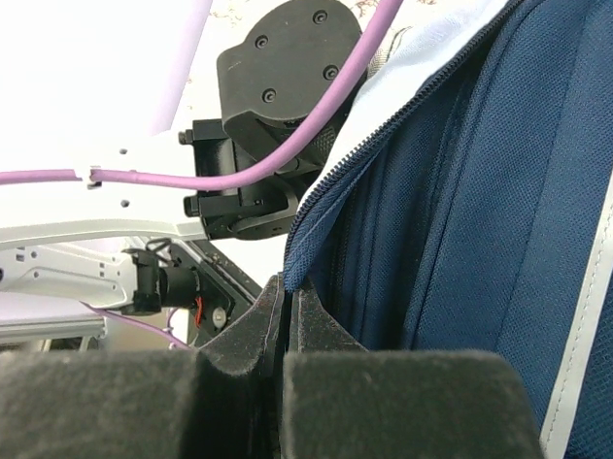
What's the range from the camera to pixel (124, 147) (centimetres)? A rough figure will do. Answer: It's roughly 23 cm from the lens.
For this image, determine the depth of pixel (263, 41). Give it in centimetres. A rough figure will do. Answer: Roughly 16 cm from the viewpoint.
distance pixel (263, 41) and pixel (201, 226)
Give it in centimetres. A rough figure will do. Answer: It's about 12 cm.
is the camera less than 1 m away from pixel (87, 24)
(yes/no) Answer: Yes
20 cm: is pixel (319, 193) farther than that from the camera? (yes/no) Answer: No
